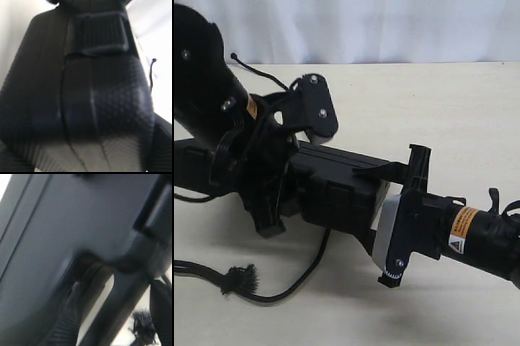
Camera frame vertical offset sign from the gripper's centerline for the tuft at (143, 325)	Down
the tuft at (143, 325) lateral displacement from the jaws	Right by 4.2 cm
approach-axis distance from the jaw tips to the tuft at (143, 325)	10.7 cm
